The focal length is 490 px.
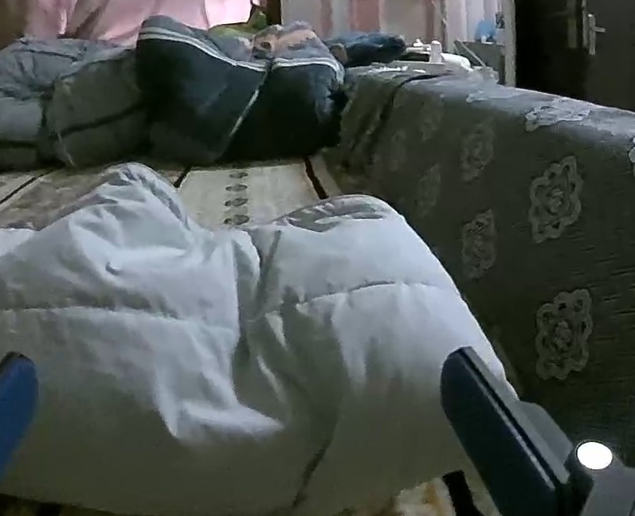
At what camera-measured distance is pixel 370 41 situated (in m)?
1.528

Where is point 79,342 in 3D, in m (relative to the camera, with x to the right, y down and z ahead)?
(-0.136, 0.052, 0.259)

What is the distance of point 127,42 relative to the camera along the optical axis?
199.2 centimetres

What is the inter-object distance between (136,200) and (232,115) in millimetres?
882

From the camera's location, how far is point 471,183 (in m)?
0.563

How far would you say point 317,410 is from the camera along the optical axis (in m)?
0.271

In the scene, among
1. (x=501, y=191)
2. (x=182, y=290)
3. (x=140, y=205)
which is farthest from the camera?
(x=501, y=191)

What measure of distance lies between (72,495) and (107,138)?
119.9 centimetres

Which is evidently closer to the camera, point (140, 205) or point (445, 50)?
point (140, 205)

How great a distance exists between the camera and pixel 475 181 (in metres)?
0.557

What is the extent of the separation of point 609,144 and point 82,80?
138.7 cm

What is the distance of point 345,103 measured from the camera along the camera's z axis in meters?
1.229

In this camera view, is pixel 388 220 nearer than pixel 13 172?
Yes

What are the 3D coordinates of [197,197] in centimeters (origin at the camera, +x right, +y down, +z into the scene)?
(-24.0, -12.2, 96.3)

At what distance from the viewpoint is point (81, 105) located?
1.243 meters

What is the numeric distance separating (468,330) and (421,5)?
2.317 m

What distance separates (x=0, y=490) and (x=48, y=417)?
0.086 meters

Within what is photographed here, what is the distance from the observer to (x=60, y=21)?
191.7 cm

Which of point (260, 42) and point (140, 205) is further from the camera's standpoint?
point (260, 42)

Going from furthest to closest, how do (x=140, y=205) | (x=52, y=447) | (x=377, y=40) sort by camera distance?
(x=377, y=40)
(x=140, y=205)
(x=52, y=447)

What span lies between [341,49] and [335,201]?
4.082 feet

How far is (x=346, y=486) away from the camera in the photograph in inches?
10.43

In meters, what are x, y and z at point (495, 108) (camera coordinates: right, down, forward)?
(0.221, -0.174, 0.549)
